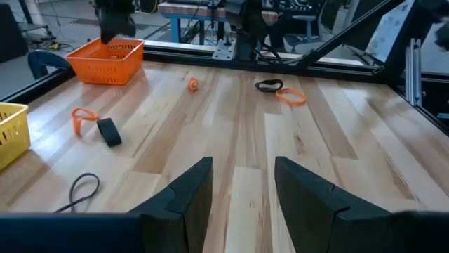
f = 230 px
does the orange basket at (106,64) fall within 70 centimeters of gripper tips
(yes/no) yes
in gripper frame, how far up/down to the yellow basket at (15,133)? down by 4.2 centimeters
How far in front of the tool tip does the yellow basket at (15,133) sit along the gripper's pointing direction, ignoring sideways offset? about 15.2 centimeters
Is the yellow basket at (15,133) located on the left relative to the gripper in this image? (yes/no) yes
